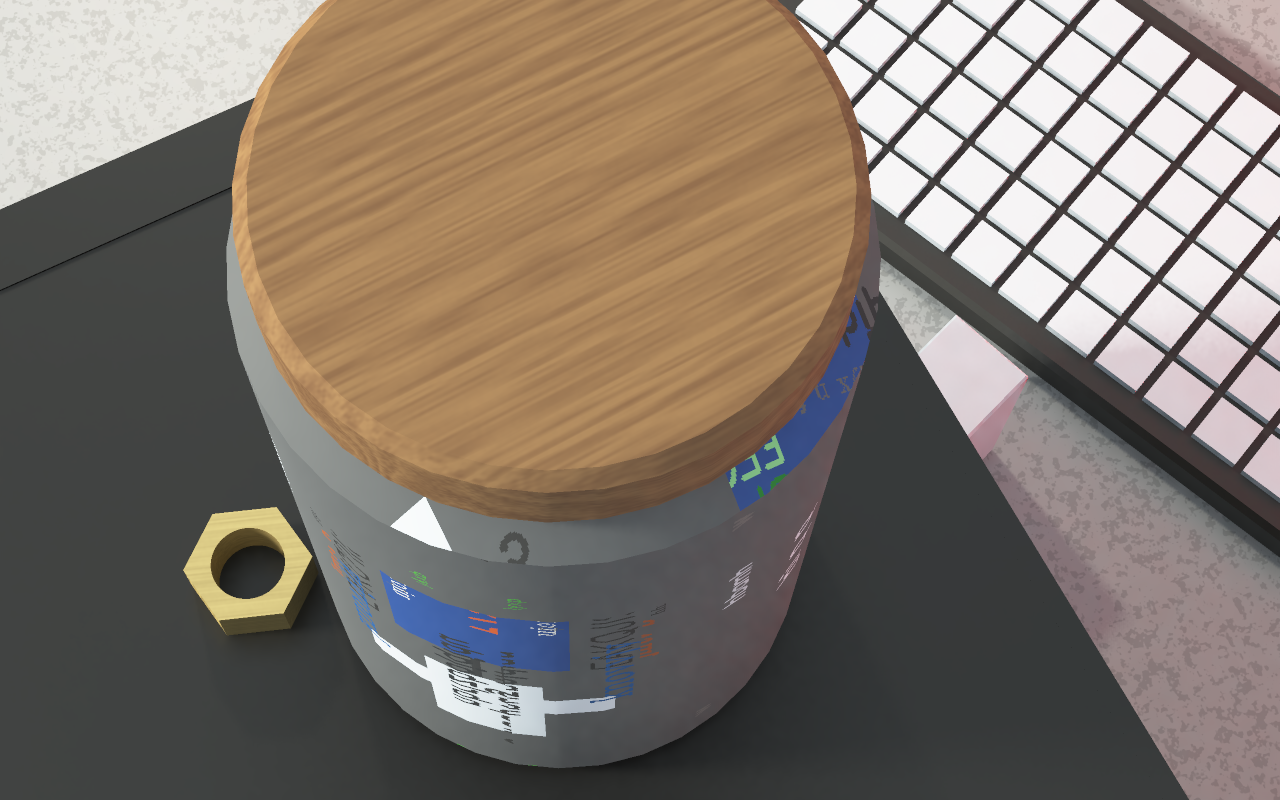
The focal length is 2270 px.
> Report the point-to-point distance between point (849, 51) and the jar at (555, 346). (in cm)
About 51.7cm apart.
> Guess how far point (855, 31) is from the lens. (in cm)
76.0cm or so.
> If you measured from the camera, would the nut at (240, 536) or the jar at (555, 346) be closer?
I'd say the jar.
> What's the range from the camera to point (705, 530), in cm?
The depth is 27.5cm.
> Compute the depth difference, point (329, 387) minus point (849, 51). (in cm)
Depth difference is -50.1cm.
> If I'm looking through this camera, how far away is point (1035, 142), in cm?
74.7cm or so.
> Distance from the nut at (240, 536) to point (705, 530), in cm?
Somewhere around 14.5cm.
